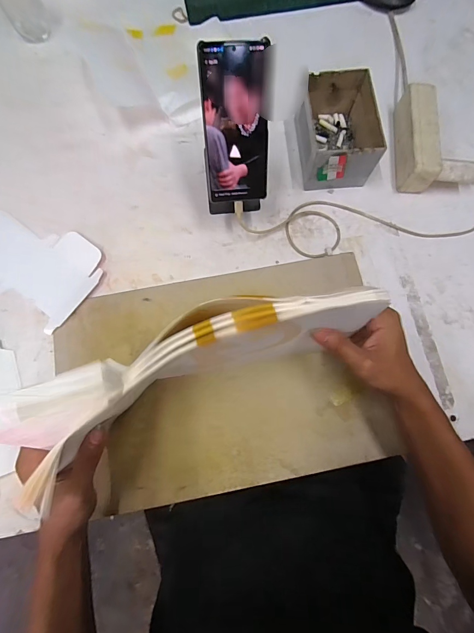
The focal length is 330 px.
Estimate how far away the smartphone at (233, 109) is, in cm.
39.2
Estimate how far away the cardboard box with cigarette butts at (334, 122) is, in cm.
50.7
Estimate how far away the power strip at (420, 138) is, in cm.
51.6
